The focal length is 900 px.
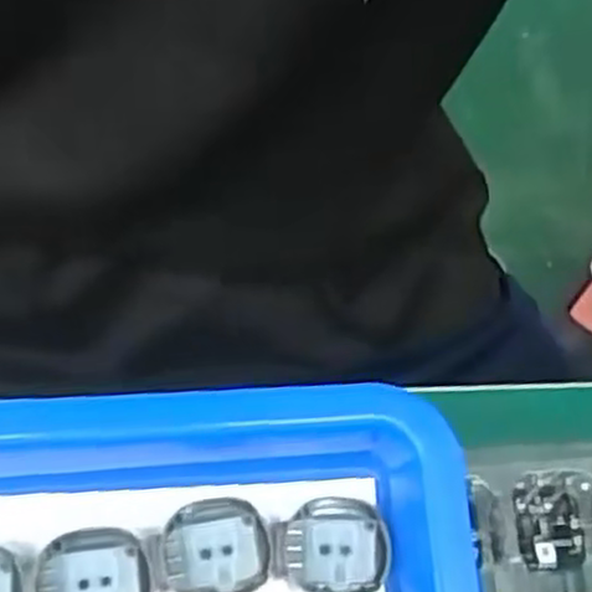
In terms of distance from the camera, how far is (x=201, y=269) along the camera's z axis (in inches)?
14.28

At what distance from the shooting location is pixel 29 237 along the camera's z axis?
1.101 feet

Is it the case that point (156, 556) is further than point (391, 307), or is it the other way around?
point (391, 307)

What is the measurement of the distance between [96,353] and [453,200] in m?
0.190

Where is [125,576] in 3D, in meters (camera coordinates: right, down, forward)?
(-0.040, 0.067, 0.212)

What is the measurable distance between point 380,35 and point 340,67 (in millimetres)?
15

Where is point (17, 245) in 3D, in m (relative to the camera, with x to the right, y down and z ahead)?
(-0.103, -0.019, 0.340)

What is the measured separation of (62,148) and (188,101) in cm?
4.8

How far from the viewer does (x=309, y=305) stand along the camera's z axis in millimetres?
400

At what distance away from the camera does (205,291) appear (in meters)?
0.372

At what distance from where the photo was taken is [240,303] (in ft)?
1.251

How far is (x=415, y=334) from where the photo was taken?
0.428 m

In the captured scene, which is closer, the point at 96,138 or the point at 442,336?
the point at 96,138

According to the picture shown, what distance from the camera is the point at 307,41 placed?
0.864ft

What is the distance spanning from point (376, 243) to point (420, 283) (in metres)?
0.051

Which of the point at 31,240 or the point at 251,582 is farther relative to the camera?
the point at 31,240

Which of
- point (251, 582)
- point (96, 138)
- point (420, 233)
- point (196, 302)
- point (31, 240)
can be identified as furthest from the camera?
point (420, 233)

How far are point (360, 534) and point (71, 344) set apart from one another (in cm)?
18.9

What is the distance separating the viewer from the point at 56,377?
0.376m

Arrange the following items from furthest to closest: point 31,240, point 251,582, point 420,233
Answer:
point 420,233 > point 31,240 > point 251,582

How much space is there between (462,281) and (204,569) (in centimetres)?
26.6

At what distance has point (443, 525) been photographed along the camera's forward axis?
0.683ft

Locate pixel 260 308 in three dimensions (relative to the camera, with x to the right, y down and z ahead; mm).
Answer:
(-15, 5, 387)
